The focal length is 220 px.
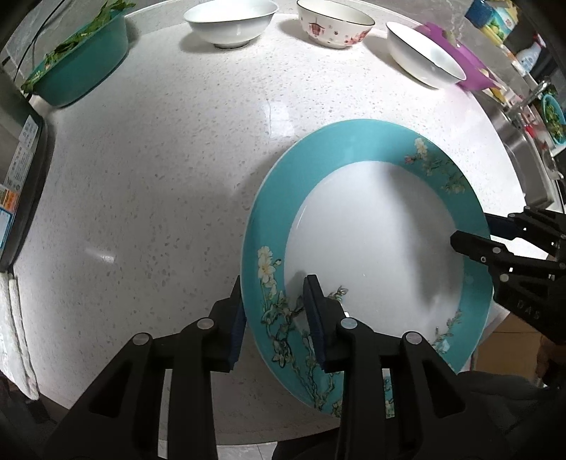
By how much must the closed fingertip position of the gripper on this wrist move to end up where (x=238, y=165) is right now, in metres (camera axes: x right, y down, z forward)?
(-0.025, -0.076, 0.009)

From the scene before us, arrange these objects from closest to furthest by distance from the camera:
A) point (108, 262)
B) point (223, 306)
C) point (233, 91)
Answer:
1. point (223, 306)
2. point (108, 262)
3. point (233, 91)

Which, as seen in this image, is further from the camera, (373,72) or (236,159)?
(373,72)

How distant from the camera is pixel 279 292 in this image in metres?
0.114

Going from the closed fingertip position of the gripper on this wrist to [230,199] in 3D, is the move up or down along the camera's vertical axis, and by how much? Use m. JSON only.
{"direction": "up", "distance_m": 0.053}

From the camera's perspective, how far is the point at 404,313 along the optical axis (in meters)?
0.121

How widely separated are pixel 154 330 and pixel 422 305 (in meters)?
0.183

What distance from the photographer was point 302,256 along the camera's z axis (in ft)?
0.412

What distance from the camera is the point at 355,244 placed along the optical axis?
13.0 cm

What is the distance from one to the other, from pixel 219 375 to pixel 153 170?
0.474ft

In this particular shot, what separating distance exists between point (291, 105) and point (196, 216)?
114mm

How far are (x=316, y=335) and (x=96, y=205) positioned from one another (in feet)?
0.566

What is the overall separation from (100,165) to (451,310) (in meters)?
0.313

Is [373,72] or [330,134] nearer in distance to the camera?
[330,134]

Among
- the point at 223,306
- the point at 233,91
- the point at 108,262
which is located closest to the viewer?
the point at 223,306

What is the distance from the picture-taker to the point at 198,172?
0.136 meters

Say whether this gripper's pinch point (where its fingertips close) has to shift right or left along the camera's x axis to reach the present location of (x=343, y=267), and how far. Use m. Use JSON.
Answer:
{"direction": "right", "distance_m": 0.041}

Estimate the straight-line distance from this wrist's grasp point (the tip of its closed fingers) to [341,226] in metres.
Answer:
0.054

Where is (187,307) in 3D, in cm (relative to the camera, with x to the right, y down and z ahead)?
(-5.3, 4.7, 11.6)

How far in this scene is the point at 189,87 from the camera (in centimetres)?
15.6

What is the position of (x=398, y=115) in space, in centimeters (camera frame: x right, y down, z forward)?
(12.0, -11.0, 16.7)

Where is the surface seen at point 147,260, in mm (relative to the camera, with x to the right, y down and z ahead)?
(-82, 21, 120)

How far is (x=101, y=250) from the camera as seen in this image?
118 millimetres

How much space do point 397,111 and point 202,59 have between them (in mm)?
208

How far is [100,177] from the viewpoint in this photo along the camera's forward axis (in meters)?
0.130

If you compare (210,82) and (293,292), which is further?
(210,82)

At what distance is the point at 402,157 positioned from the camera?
14.3 centimetres
